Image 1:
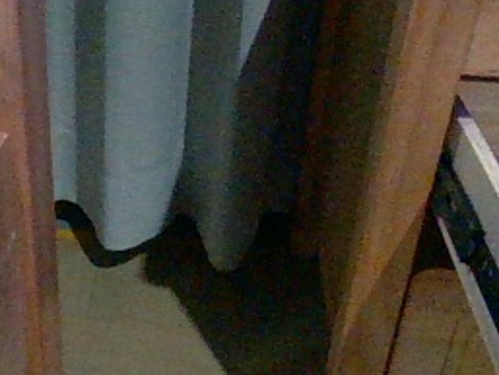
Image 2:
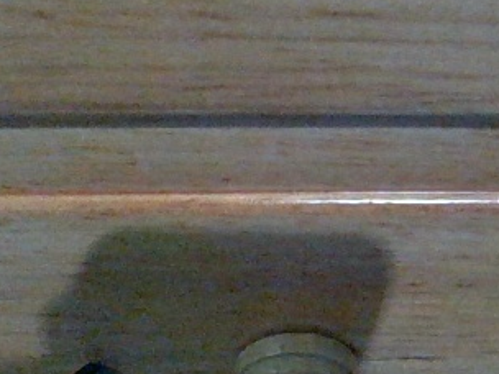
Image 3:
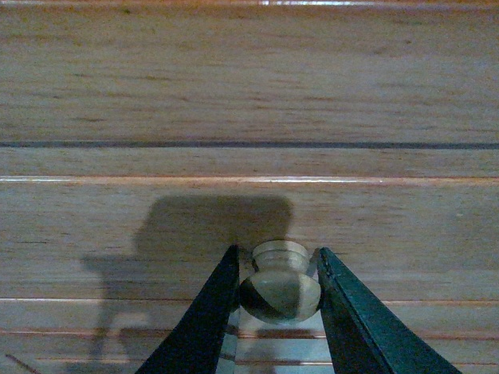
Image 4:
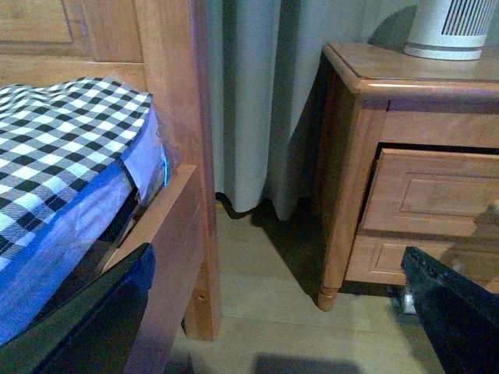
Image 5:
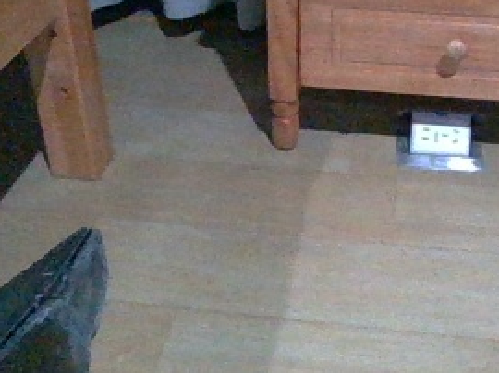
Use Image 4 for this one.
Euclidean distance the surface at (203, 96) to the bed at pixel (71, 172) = 200 mm
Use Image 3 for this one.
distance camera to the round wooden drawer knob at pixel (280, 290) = 82 mm
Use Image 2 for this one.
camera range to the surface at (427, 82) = 65 mm
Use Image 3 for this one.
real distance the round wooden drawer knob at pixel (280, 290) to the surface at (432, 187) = 47 mm
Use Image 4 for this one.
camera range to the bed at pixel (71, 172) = 220 mm
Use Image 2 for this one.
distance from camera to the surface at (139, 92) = 67 mm
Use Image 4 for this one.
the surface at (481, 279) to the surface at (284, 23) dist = 642 mm
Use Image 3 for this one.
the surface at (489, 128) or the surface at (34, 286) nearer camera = the surface at (489, 128)
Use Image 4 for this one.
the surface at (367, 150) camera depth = 451 mm
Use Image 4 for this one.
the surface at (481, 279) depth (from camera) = 551 mm
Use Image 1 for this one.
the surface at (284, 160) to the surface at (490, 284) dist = 519 mm
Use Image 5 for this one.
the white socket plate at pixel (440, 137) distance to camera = 986 mm
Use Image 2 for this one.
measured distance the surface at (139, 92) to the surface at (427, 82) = 28 mm
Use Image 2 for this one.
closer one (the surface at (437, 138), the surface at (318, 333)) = the surface at (437, 138)
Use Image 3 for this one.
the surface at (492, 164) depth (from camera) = 75 mm
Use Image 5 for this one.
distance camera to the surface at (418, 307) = 774 mm
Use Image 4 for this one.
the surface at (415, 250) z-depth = 97 mm
